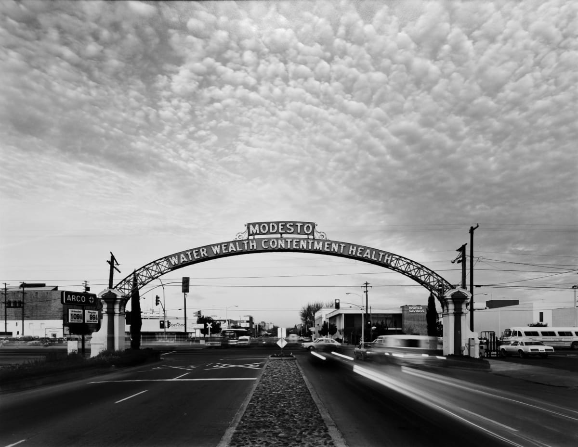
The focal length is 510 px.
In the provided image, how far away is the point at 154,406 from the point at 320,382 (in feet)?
25.1

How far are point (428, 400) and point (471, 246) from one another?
31507mm

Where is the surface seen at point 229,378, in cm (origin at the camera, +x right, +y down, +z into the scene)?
(-255, 666, 2170)

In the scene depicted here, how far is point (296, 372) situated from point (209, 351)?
3359cm

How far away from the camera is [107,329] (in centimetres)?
3319

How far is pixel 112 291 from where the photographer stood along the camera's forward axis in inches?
1292

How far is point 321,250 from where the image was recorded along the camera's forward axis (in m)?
36.7

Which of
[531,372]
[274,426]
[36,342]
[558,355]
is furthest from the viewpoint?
[36,342]

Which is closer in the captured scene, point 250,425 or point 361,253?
point 250,425

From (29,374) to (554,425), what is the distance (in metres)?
18.3

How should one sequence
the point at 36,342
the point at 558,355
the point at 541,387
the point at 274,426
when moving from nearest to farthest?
the point at 274,426 < the point at 541,387 < the point at 558,355 < the point at 36,342

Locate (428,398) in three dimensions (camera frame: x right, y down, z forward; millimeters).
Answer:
(3992, 5019, 14508)

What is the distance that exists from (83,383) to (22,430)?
10522 millimetres

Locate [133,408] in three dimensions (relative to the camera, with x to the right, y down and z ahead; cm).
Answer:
(-397, 474, 1296)

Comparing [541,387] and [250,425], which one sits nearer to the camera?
[250,425]

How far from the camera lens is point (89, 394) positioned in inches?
640

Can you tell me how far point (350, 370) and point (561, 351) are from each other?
36.5 m

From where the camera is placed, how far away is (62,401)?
48.2ft

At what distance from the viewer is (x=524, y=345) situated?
4091 centimetres

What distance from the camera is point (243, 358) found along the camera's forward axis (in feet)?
128

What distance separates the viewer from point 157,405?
532 inches

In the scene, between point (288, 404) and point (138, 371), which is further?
point (138, 371)

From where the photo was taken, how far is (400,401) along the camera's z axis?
1405cm
